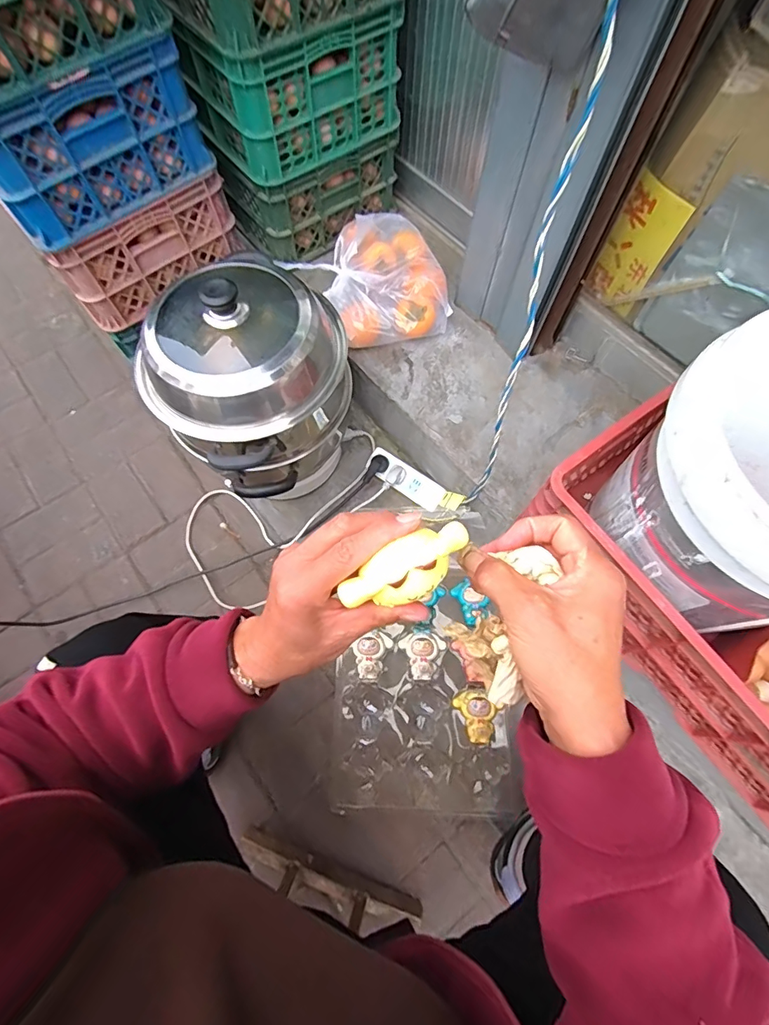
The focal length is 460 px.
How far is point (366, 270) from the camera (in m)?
0.85
